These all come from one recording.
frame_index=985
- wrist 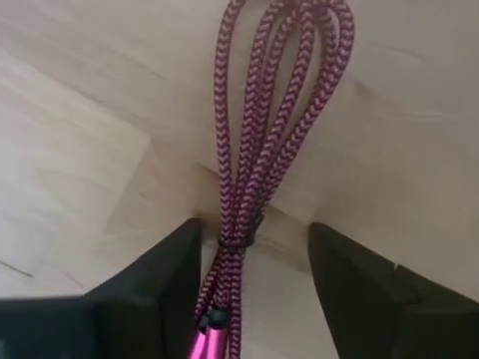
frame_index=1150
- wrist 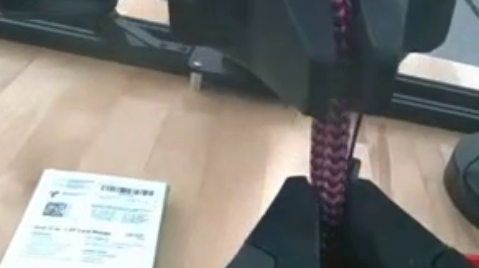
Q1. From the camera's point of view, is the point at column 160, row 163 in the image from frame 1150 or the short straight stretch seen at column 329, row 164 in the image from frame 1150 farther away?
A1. The point at column 160, row 163 in the image from frame 1150

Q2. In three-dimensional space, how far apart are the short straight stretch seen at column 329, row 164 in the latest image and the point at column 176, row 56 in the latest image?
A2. 46.7 cm

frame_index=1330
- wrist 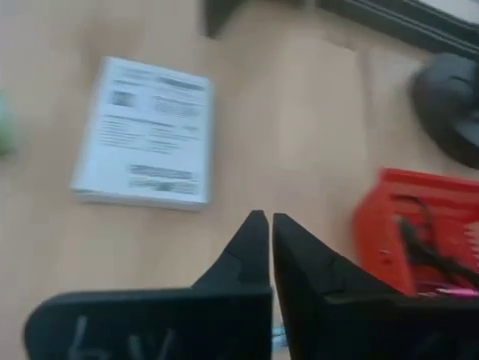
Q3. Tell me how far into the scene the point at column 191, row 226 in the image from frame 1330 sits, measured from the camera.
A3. 23.0 cm

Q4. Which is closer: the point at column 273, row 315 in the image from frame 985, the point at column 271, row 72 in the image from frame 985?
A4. The point at column 271, row 72 in the image from frame 985

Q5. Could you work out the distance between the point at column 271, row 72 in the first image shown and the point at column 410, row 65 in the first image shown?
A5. 3.9 cm

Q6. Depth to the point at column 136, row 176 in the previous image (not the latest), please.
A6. 41.2 cm

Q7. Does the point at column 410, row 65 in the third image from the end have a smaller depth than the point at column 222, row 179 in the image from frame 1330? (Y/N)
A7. Y

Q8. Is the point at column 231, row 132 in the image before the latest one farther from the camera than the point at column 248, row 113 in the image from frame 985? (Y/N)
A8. Y

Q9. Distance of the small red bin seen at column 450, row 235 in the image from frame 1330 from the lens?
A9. 30.0 cm

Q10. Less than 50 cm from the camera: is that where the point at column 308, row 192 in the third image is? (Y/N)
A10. Y

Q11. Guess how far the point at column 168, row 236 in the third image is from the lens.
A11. 22.1 cm

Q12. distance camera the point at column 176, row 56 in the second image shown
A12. 54.5 cm

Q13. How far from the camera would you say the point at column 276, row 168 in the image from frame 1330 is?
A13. 27.4 cm

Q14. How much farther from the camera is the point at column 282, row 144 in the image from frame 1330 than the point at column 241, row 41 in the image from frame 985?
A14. 20.0 cm

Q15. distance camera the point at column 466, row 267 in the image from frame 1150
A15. 6.8 cm

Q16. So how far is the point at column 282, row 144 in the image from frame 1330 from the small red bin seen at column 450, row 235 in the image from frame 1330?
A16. 18.0 cm

